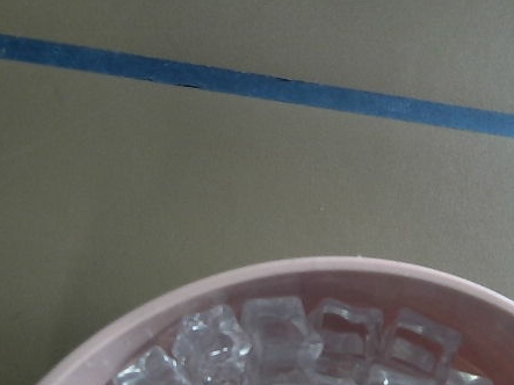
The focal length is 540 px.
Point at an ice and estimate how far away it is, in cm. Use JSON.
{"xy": [417, 344], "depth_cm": 18.8}
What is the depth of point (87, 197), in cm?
22.8
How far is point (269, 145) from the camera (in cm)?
23.3
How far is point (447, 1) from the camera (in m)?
0.24
